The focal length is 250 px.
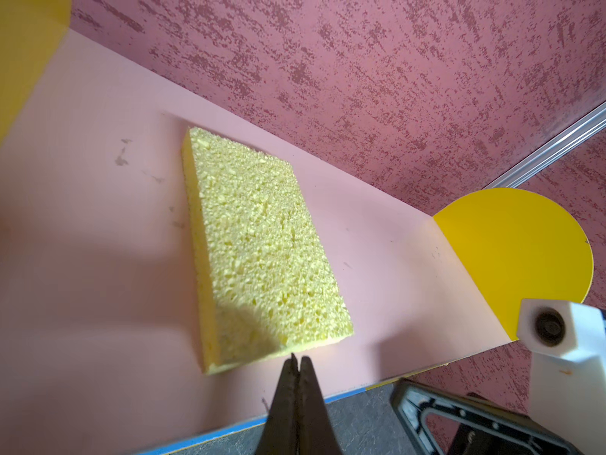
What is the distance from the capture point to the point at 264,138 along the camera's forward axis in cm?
22.4

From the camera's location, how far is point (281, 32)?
29.1cm

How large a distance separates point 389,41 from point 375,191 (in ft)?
0.588

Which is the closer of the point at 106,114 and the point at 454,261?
the point at 106,114

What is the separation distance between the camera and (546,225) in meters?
0.341

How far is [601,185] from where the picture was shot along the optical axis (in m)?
0.568

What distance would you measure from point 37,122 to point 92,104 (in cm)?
2.9

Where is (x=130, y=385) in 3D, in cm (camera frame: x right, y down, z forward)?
(-5.5, 4.7, 8.0)

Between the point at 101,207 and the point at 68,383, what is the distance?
6.1cm

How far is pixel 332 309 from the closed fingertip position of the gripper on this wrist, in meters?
0.043

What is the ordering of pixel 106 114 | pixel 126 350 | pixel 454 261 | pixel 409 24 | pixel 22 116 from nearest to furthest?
pixel 126 350, pixel 22 116, pixel 106 114, pixel 409 24, pixel 454 261

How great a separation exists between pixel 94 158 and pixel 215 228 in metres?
0.062

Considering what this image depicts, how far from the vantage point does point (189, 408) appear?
8.7 centimetres

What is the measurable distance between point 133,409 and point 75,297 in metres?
0.039

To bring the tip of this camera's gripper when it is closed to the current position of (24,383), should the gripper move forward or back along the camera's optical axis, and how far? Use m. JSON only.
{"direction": "back", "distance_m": 0.028}

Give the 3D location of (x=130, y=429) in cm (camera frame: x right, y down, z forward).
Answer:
(-5.1, 5.6, 7.5)

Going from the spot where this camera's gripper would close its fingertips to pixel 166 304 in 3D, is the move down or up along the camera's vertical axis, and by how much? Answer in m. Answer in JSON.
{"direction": "up", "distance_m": 0.022}

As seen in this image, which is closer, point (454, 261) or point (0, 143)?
point (0, 143)

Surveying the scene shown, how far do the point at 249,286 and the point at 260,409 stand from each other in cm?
4.5

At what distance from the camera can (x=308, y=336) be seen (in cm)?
11.3

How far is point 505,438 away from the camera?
0.131 m

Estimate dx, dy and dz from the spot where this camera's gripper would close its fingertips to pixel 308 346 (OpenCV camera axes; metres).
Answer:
(0.005, 0.000, 0.023)

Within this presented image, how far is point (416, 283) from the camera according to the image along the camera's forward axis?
25.8 centimetres

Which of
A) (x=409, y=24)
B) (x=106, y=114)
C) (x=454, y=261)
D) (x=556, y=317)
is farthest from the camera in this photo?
(x=454, y=261)

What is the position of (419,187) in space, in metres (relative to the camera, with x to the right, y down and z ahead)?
(0.273, -0.089, 0.609)

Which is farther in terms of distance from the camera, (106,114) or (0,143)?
(106,114)

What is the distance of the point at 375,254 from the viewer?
9.29 inches
